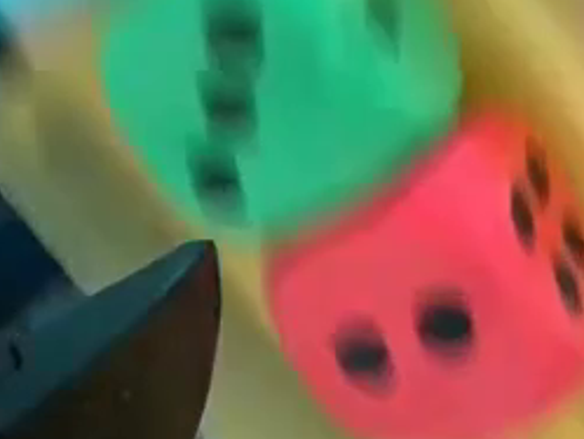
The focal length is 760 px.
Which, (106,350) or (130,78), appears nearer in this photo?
(106,350)

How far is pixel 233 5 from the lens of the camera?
0.191m

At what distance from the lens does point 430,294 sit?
20.1 cm

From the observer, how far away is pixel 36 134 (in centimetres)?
28.0

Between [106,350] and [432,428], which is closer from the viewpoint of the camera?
[106,350]

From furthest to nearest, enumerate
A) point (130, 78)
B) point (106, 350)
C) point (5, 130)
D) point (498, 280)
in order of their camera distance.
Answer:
point (5, 130)
point (130, 78)
point (498, 280)
point (106, 350)

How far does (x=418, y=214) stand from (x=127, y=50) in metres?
0.089

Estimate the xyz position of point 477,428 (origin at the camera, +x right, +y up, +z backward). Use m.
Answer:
(0.052, -0.058, -0.214)

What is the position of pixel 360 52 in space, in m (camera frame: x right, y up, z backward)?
(0.017, 0.042, -0.190)

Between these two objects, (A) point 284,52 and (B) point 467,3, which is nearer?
(A) point 284,52

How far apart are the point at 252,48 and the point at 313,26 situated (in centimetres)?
1.7

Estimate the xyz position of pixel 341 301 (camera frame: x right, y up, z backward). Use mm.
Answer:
(14, -22, -215)

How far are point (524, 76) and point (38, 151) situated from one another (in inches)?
6.66

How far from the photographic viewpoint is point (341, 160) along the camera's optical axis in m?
0.197

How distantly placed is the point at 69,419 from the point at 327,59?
0.132 metres

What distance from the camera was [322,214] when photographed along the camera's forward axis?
0.206 metres

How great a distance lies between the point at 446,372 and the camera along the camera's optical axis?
209 millimetres

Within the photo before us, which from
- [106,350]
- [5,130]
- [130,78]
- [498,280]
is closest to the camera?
[106,350]

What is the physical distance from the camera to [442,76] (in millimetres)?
215

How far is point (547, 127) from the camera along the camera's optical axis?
0.771ft

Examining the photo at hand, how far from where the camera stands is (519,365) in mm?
200

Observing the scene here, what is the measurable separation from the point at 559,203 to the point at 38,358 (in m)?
0.187

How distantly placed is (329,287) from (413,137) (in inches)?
1.90
